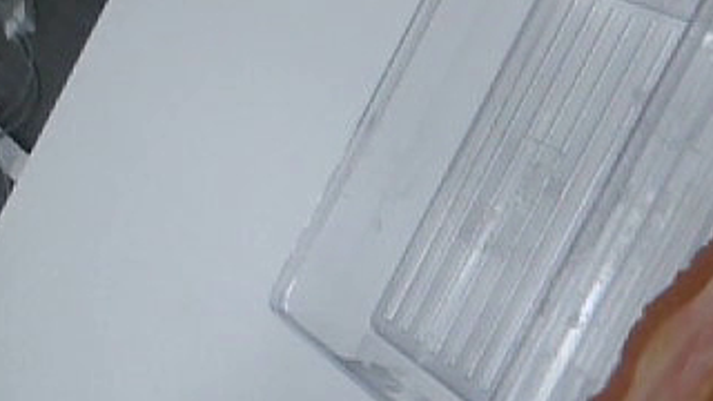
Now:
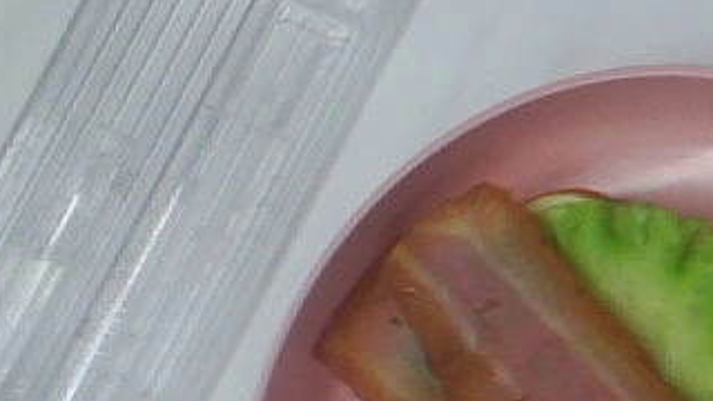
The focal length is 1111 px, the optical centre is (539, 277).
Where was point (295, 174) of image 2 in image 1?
[709, 182]
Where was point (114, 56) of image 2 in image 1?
[546, 81]
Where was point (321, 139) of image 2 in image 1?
out of view
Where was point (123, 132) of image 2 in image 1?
[555, 146]
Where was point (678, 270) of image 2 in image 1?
out of view
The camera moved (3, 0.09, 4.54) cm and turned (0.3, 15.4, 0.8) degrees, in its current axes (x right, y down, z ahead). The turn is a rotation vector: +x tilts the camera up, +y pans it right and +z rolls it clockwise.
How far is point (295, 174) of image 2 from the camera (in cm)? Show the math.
Same point in image 1: (709, 182)
Lens distortion: small
With the camera's turn undone = (709, 182) rotated by (-0.3, -15.4, -0.8) degrees = (407, 188)
Disparity in x = 407 − 295 = 112 px
Pixels from centre = 407 − 539 = -132 px
Depth = (focal length × move right − pixels from centre × move ahead) ÷ disparity = (1111 × 3 − (-132) × 4.54) ÷ 112 = (3333 − (-599.28)) ÷ 112 = 3932.28 ÷ 112 = 35.1 cm
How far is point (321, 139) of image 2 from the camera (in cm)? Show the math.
Same point in image 1: out of view, so can't triangulate
Depth by eye ≈ 35.4 cm
